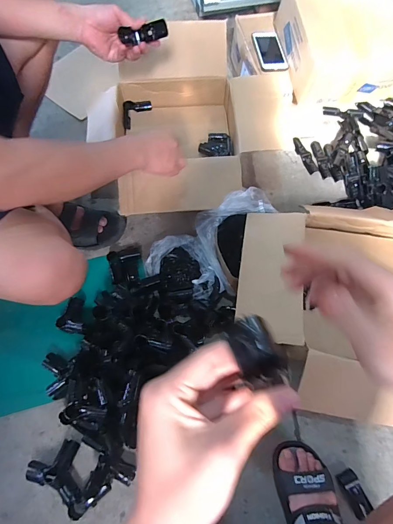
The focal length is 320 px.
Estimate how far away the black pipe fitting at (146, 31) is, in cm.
67.3
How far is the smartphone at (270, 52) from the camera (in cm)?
95.7
